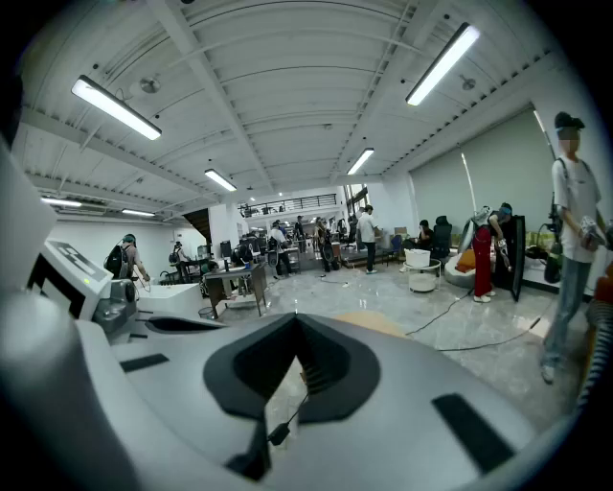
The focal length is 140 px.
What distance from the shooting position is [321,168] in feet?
11.664

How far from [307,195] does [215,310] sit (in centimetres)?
450.5

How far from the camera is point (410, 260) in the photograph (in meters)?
1.860

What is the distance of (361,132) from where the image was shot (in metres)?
2.072

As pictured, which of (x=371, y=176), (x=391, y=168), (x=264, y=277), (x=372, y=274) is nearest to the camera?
(x=264, y=277)

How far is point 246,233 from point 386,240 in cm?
492.3

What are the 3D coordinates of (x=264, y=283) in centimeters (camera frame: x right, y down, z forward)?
(-61.7, 72.3, 258.2)

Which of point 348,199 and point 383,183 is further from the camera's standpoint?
point 348,199

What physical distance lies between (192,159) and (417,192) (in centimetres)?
530.7

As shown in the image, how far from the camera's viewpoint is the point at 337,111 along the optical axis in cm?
165.0

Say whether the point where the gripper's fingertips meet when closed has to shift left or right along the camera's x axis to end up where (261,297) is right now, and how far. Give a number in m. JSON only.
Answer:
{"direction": "left", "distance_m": 0.597}

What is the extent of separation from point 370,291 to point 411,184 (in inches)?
128.96

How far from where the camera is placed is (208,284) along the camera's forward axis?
1962 millimetres

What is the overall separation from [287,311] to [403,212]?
4.164 m

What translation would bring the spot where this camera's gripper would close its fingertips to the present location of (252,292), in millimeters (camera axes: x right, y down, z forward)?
(-789, 794, 2274)

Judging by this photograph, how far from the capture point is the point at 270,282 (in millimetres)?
3698

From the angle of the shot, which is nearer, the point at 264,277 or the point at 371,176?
the point at 264,277

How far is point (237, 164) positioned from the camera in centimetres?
270.5

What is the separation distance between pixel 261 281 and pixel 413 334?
2.229 m

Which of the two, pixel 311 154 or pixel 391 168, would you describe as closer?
pixel 311 154

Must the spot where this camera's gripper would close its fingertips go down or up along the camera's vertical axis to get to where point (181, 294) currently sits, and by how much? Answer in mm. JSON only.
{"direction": "down", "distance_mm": 699}

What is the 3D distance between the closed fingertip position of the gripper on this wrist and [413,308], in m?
2.189

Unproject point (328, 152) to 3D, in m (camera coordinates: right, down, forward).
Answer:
(0.654, -2.004, 2.834)

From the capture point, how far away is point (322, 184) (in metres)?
4.317

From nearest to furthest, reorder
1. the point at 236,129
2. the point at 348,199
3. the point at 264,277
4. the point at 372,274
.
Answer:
the point at 236,129 < the point at 264,277 < the point at 372,274 < the point at 348,199

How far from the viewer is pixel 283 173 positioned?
3542 mm

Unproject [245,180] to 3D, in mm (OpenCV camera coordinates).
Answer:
(-1397, -1689, 3547)
